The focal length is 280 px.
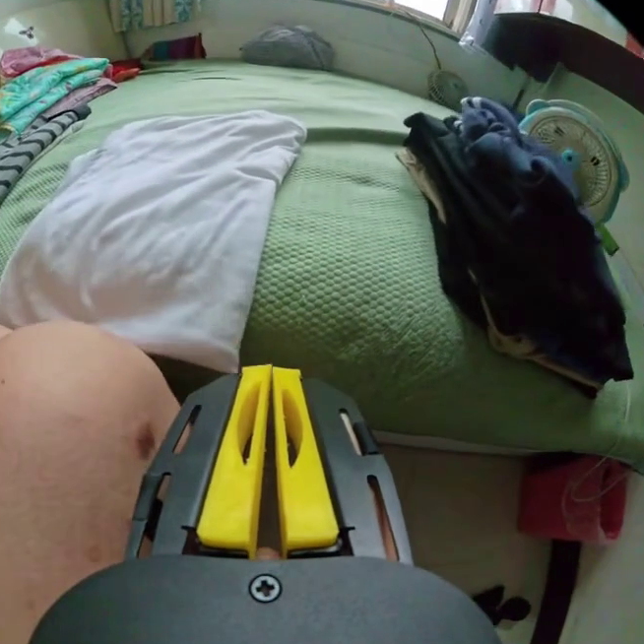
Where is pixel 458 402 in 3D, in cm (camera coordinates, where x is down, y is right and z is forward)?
(7.0, 13.4, 24.5)

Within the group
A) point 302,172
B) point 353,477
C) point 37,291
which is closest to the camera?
point 353,477

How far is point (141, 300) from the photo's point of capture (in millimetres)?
203

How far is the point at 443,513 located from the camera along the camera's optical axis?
23.64 inches

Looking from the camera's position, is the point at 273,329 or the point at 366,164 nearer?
the point at 273,329

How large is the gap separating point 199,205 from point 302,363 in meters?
0.188

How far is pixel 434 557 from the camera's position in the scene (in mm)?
529

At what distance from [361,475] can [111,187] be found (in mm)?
357

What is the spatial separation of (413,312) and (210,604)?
9.50 inches

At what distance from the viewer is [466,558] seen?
540 millimetres

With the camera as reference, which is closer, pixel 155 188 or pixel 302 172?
pixel 155 188

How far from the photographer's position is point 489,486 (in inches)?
26.37

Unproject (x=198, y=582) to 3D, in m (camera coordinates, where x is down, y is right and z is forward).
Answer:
(0.049, -0.022, 0.033)

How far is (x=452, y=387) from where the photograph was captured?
0.241 metres

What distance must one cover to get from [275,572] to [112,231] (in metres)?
0.303

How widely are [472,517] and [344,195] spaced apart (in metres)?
0.851

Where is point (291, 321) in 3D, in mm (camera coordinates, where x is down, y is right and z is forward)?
(-1, -24, 226)

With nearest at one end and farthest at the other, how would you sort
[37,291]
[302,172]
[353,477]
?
[353,477], [37,291], [302,172]

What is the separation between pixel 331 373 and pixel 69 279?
0.878 feet

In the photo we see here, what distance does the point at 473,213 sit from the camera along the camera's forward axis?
0.747ft

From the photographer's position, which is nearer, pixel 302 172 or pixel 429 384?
pixel 429 384

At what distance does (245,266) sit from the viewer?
223 millimetres

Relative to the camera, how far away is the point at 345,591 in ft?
0.119
